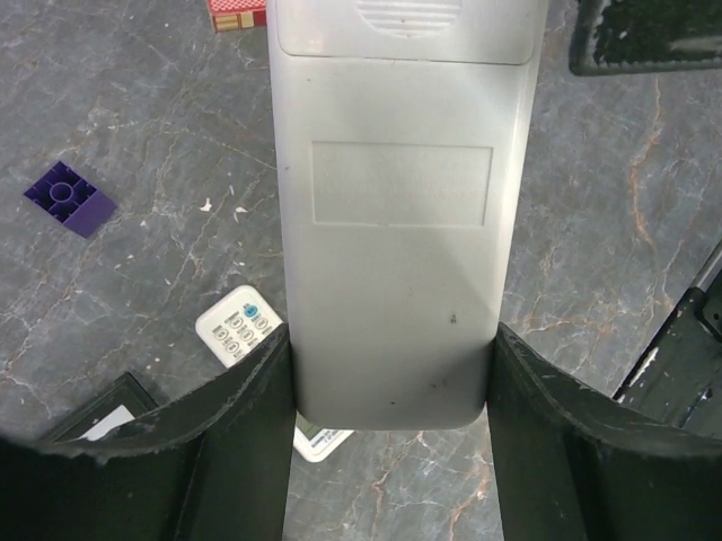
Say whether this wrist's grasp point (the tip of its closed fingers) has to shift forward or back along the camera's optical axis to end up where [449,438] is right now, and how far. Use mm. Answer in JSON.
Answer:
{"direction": "forward", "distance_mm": 227}

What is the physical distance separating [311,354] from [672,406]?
0.41 meters

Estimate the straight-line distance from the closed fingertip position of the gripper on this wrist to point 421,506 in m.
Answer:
0.27

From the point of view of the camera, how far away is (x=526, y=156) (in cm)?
43.3

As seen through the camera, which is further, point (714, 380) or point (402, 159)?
point (714, 380)

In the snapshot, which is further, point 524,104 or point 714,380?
point 714,380

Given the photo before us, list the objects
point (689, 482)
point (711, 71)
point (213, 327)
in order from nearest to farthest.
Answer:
1. point (689, 482)
2. point (213, 327)
3. point (711, 71)

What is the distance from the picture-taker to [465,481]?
0.37 m

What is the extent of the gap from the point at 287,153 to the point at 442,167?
3.3 centimetres

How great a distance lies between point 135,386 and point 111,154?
0.17 m

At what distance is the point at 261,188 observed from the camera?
390mm

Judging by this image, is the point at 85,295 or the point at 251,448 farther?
the point at 85,295

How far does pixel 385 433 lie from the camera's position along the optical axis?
0.37 meters

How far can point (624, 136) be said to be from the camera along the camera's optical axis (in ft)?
1.49

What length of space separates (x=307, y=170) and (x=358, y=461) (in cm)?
30.6

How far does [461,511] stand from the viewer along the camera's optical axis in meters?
0.37

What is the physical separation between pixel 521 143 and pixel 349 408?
0.08 m

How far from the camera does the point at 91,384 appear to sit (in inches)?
13.69

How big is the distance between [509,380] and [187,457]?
70 mm

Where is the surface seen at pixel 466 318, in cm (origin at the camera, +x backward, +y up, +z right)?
(-11.7, -1.2, 2.6)

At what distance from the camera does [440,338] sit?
0.393ft

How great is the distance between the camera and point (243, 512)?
0.09 meters

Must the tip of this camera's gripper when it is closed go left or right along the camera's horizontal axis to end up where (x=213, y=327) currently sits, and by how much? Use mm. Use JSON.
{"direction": "left", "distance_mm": 111}

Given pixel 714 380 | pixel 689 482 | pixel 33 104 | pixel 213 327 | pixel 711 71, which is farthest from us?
pixel 711 71

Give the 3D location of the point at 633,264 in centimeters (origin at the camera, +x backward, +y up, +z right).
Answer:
(-42.9, 0.6, 25.1)

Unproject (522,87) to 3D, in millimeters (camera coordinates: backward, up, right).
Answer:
(-94, 36, 32)

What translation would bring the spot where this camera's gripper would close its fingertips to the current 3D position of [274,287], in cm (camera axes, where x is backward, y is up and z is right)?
(-22.9, 0.6, -7.5)
